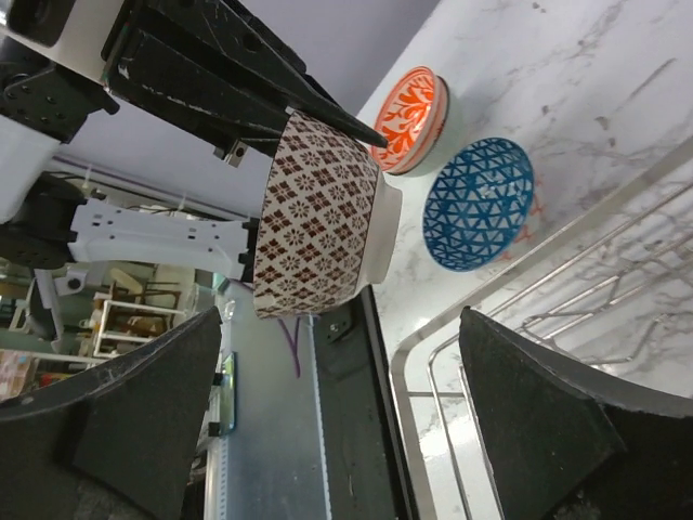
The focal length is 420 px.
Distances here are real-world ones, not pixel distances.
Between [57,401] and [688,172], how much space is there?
1.168 feet

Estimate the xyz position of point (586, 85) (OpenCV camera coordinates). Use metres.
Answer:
(0.206, -0.150, 0.357)

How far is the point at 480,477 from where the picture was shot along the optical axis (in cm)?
35.5

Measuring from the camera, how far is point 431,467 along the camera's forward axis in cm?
40.2

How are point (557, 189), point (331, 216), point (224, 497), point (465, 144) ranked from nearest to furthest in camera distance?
point (331, 216) → point (557, 189) → point (465, 144) → point (224, 497)

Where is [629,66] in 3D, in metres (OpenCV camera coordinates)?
(0.224, -0.153, 0.329)

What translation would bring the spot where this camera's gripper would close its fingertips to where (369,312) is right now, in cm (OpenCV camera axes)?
(3.4, 4.5, 39.0)

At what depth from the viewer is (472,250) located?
0.395m

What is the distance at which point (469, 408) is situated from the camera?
0.382 meters

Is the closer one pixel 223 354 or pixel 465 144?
pixel 465 144

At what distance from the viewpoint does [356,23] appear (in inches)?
25.58

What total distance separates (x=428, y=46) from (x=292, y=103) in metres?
0.441

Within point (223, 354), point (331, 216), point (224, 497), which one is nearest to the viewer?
point (331, 216)

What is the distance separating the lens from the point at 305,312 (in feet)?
0.720

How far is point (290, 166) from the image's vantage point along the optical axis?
0.183m

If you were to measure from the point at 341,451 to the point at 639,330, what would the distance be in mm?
362

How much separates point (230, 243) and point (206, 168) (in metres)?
0.376

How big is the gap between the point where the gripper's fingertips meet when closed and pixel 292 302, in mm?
61

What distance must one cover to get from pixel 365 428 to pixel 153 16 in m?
0.442

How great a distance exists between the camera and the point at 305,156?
0.187 m

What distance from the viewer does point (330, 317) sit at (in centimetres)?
60.2

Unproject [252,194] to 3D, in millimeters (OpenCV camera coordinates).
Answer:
(-197, -143, 911)

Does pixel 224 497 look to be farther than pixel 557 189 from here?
Yes

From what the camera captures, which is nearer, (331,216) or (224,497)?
(331,216)

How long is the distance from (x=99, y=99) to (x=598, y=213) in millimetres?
315

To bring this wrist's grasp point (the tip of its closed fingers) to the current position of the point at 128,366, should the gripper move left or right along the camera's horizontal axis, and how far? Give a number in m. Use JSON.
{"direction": "left", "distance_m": 0.046}

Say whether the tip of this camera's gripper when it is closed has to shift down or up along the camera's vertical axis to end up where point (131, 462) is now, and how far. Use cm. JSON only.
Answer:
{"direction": "down", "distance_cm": 2.1}
